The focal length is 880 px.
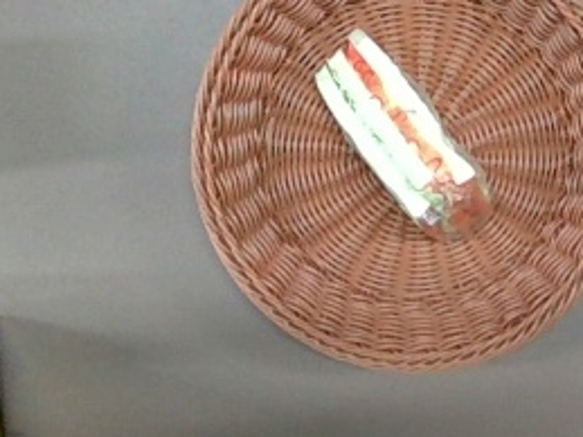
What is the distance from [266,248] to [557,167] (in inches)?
8.36

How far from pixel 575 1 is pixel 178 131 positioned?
0.287 meters

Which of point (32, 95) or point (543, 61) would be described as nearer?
point (543, 61)

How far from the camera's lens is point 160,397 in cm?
67.9

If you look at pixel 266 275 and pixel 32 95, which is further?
pixel 32 95

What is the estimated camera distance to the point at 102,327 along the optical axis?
67.6cm

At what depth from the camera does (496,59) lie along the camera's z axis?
600 mm

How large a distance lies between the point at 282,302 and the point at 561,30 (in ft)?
0.858

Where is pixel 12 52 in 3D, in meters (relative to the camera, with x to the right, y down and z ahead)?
(-0.187, -0.112, 0.656)

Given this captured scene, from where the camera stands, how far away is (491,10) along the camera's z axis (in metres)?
0.591

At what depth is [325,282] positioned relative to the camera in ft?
2.080

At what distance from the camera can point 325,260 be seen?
0.637 metres

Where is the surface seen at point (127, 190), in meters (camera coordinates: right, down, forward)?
(-0.114, -0.018, 0.660)

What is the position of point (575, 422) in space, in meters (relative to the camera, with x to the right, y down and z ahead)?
(0.218, 0.157, 0.641)

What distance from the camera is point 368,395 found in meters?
0.659

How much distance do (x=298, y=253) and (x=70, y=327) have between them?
0.181 meters

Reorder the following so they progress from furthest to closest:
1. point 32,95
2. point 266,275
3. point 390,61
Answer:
1. point 32,95
2. point 266,275
3. point 390,61

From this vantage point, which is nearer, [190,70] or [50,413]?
[190,70]

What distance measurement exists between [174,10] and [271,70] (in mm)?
81

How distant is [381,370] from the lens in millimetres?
654

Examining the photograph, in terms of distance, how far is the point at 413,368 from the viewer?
60.2cm

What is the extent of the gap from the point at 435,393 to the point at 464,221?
0.137 m

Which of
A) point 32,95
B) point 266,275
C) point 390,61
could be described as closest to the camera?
point 390,61
